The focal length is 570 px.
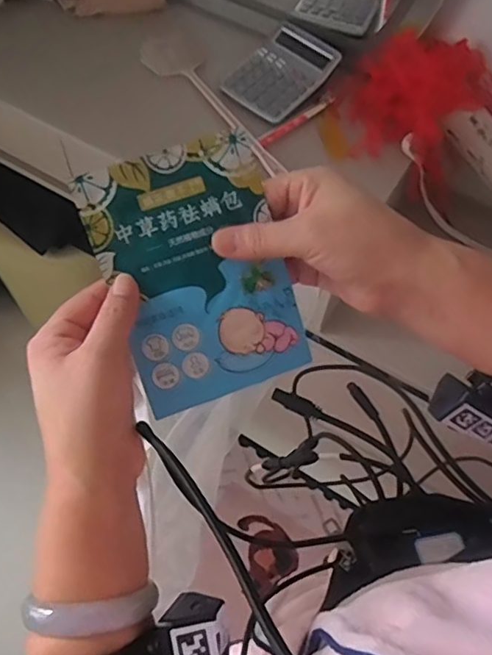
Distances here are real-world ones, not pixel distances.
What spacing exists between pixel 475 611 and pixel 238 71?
36.44 inches

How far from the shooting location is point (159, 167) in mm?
339

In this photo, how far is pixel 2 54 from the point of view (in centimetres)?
101.8

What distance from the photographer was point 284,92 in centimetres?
95.9

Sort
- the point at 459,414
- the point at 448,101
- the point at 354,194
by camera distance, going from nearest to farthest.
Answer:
the point at 354,194
the point at 459,414
the point at 448,101

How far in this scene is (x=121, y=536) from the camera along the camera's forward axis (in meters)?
0.297

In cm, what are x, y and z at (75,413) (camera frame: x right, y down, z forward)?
(-8.9, 4.5, 29.4)

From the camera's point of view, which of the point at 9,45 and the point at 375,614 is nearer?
the point at 375,614

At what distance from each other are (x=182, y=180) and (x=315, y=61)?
748mm

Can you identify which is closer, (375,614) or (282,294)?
(375,614)

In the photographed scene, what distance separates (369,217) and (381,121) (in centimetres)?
66.8

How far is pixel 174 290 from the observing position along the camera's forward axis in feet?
1.139

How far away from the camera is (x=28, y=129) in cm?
97.2

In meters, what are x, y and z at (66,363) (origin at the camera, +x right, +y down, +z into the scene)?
(-0.096, 0.019, 0.302)

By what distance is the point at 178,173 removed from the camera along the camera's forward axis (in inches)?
13.48

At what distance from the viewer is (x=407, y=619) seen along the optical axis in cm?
28.3

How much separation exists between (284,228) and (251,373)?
0.095 meters

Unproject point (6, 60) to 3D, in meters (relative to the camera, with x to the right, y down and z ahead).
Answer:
(-0.427, -0.476, 1.016)

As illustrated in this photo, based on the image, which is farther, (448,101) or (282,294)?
(448,101)

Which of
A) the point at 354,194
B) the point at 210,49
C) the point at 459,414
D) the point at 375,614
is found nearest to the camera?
the point at 375,614

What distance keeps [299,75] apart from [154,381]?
0.783m

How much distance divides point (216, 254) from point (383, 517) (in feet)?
0.754

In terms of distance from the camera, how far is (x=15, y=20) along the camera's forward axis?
3.437 ft
